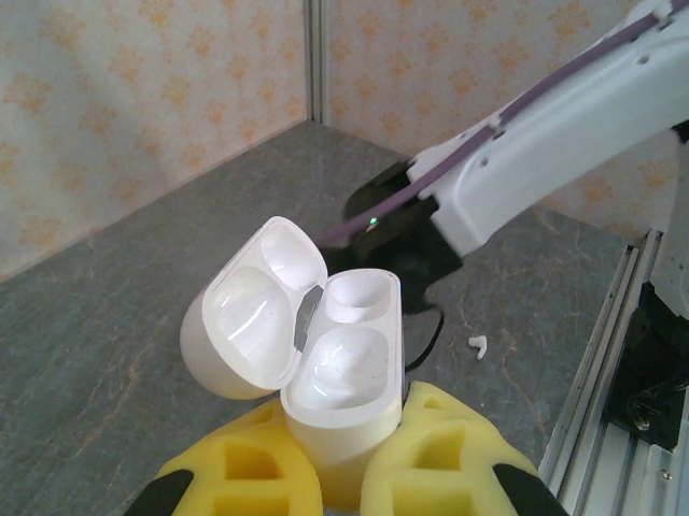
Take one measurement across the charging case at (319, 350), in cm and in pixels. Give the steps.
Real size ≈ 4.5 cm
Endpoints: (227, 263), (397, 423)
Apparent size = √((397 - 227)² + (423 - 263)²) = 233 px
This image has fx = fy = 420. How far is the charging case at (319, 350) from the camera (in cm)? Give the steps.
Depth = focal length × real size / apparent size = 420 × 4.5 / 233 = 8.1 cm
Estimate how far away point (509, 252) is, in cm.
67.2
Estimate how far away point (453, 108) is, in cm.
82.0
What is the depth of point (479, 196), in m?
0.253
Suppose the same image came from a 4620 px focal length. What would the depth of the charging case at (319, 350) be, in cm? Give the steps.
Depth = focal length × real size / apparent size = 4620 × 4.5 / 233 = 89.2 cm
